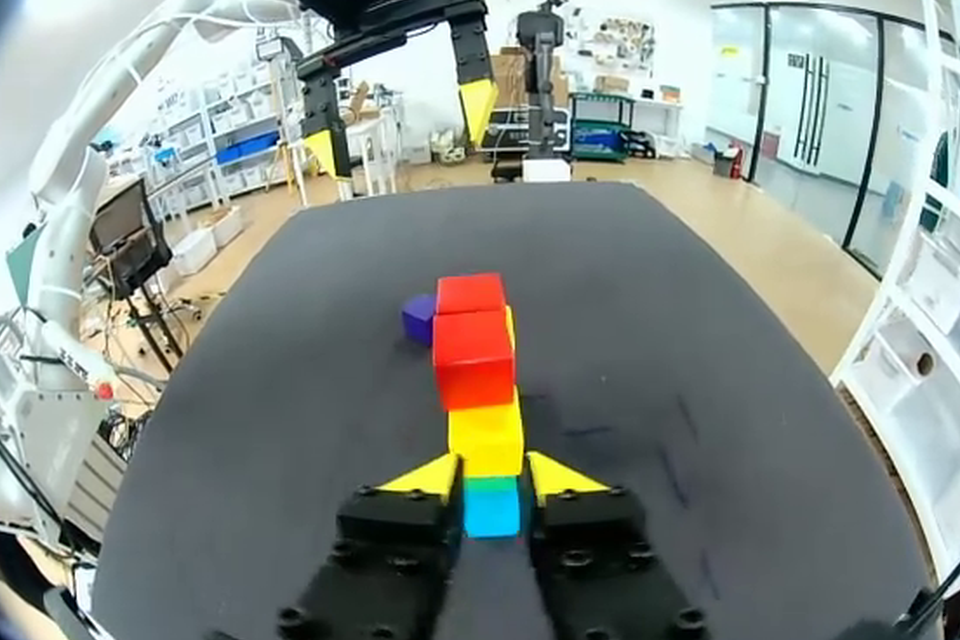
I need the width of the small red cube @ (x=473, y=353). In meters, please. About 0.030 meters.
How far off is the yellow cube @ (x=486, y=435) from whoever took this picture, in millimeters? About 142 millimeters.
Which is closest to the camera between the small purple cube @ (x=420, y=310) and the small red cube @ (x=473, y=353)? The small red cube.
